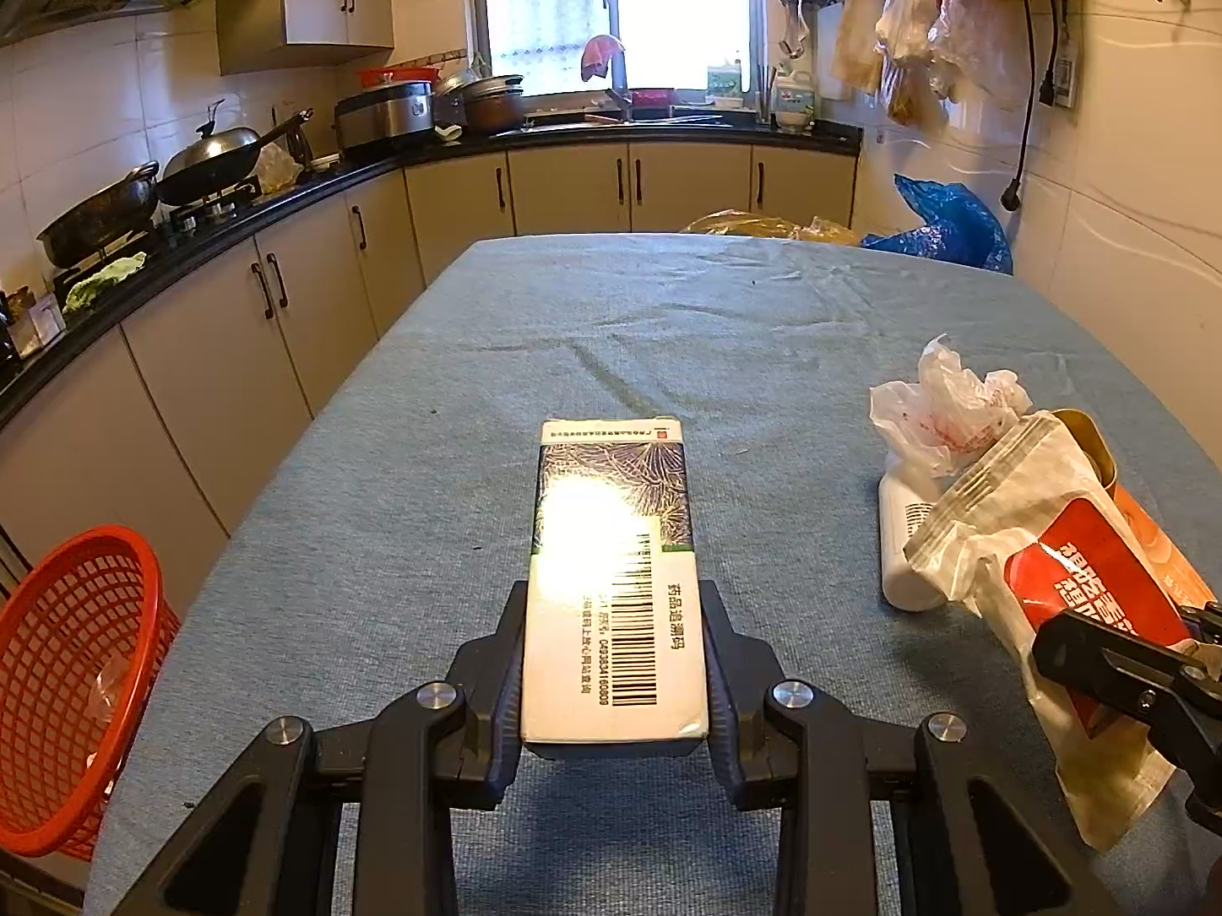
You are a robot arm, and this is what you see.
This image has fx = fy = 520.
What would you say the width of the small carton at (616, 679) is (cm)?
3.3 centimetres
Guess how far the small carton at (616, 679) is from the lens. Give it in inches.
3.5 inches
